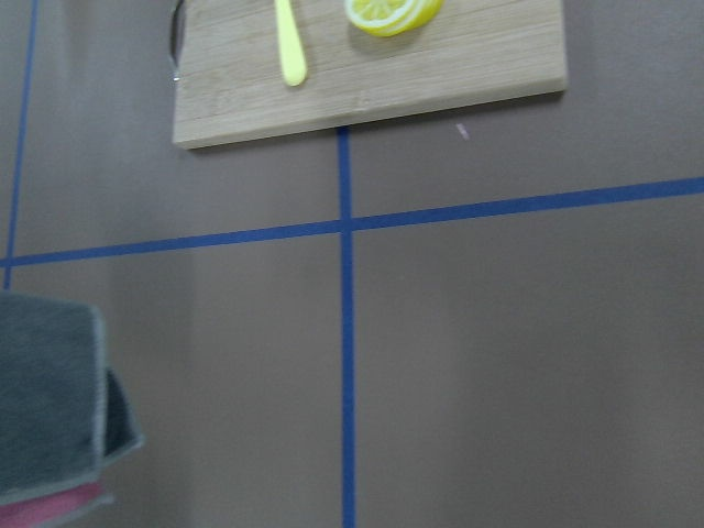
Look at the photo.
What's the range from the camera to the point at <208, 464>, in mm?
411 millimeters
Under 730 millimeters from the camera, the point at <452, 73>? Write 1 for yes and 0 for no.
1
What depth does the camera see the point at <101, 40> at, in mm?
542 millimeters
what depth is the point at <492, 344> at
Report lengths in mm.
341 millimeters
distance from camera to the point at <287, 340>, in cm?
40 centimeters
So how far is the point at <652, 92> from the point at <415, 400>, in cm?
26 centimeters
